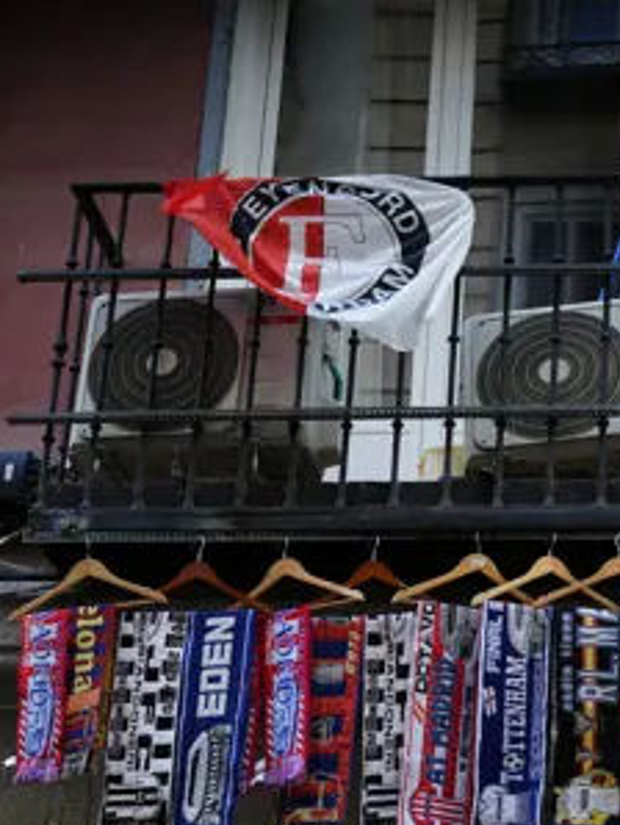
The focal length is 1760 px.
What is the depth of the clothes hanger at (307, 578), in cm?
589.5
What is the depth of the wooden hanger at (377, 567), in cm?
600.0
